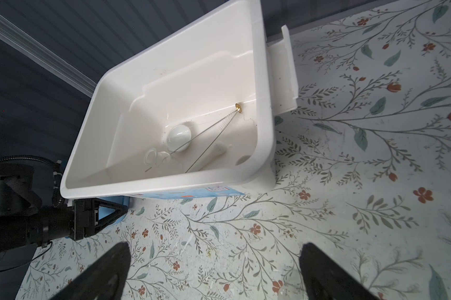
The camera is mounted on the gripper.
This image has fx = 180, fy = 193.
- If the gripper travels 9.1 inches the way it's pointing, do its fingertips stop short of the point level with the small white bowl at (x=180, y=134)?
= Yes
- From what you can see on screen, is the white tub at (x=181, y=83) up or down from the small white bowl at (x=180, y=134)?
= up
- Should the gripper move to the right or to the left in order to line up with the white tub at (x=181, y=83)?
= left
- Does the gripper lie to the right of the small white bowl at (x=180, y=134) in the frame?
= Yes
